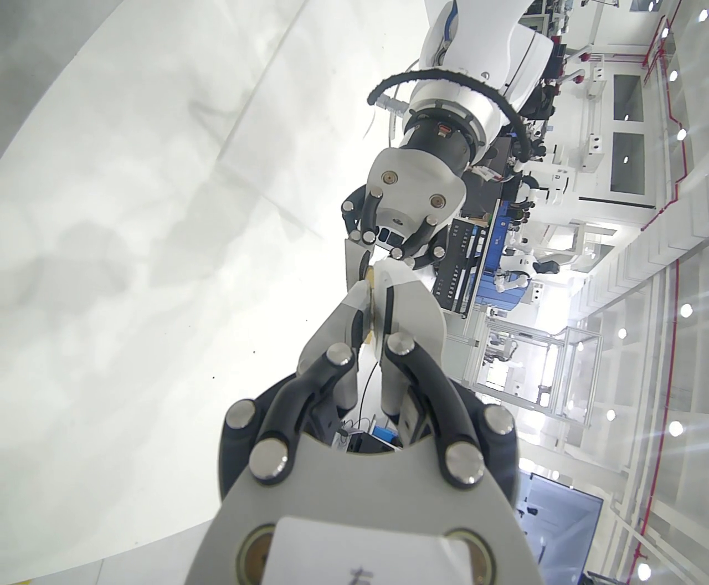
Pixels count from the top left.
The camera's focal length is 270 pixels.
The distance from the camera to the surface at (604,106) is 4.77 m.
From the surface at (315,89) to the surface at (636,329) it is 5.93 m.
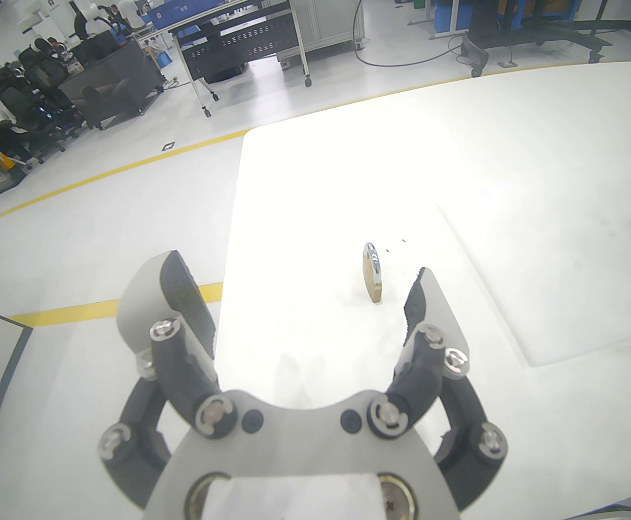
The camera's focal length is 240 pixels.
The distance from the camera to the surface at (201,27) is 1.91 m.
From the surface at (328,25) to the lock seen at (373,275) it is 3.20 m.
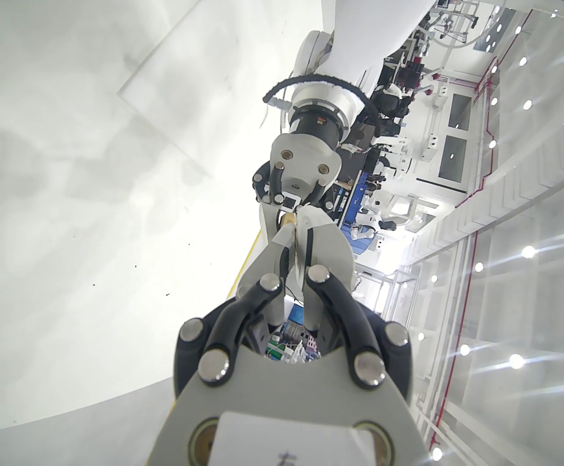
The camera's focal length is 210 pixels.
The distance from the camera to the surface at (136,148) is 0.25 m.
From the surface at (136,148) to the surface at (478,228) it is 5.60 m.
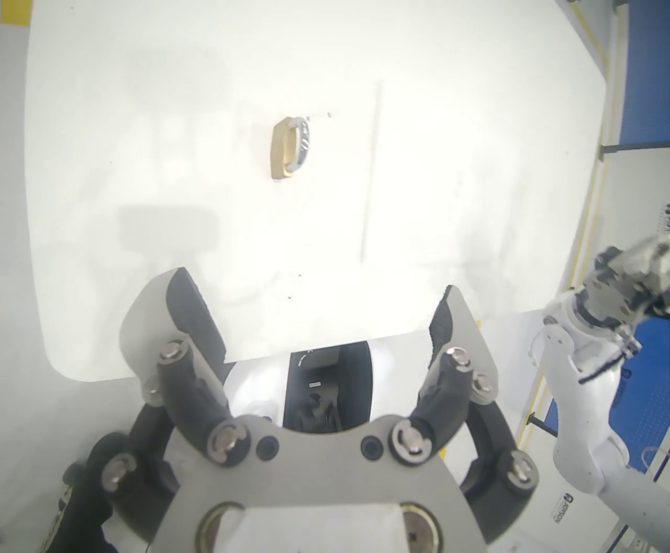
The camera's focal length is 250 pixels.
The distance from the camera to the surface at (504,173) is 0.40 m.
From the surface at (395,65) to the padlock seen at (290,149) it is 0.18 m.
